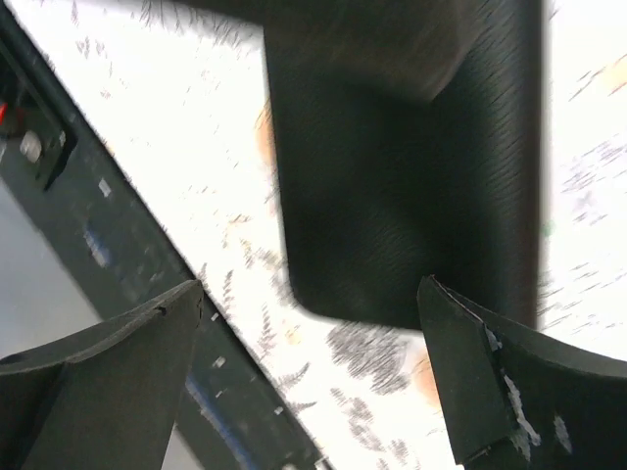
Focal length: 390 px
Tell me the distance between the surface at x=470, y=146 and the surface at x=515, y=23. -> Going straight from the surface at x=470, y=146 to the surface at x=515, y=23 covers 4.1 cm.
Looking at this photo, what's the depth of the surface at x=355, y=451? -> The image puts the surface at x=355, y=451 at a depth of 23.3 cm.
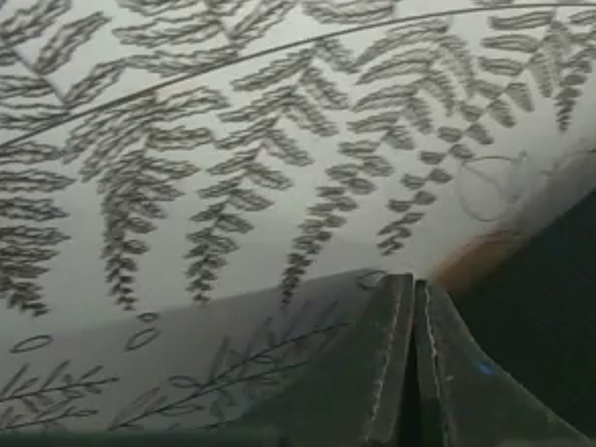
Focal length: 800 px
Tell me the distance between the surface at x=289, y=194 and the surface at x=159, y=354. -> Going straight from the surface at x=289, y=194 to the surface at x=159, y=354 covers 3.3 cm.
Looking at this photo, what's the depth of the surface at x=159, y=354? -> The image puts the surface at x=159, y=354 at a depth of 13.0 cm.
